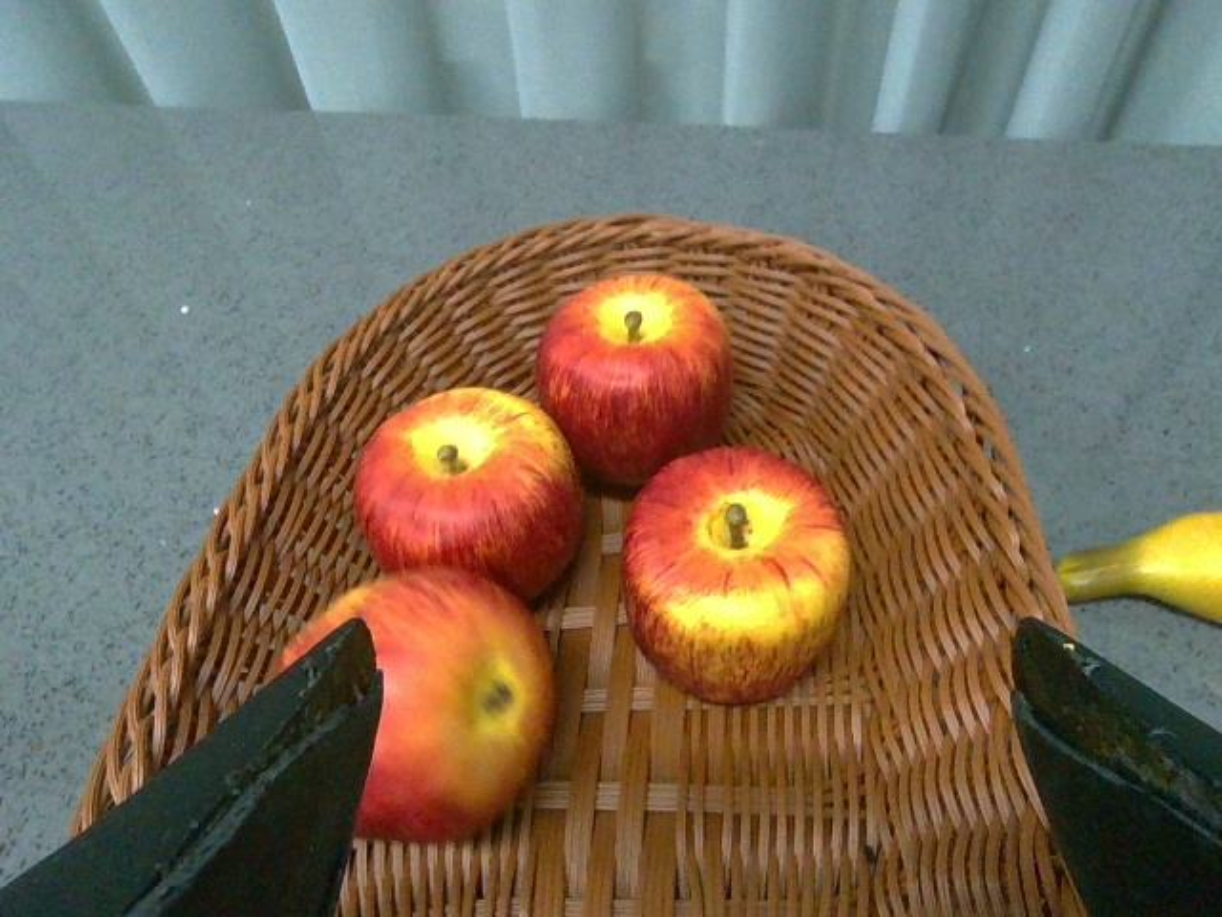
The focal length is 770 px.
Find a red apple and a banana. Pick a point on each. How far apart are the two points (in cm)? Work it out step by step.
Red apple: pixel (468, 482), depth ≈ 22.8 cm
Banana: pixel (1169, 564), depth ≈ 25.6 cm
Offset in the image plane ≈ 23.4 cm
Depth offset = 25.6 − 22.8 = 2.8 cm
Distance = √(offset in the image plane² + depth offset²) = √(23.4² + 2.8²) = 23.6 cm
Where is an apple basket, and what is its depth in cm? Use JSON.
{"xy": [871, 791], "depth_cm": 22.2}
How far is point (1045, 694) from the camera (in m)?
0.091
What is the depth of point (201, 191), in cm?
50.2
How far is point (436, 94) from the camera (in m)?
0.573
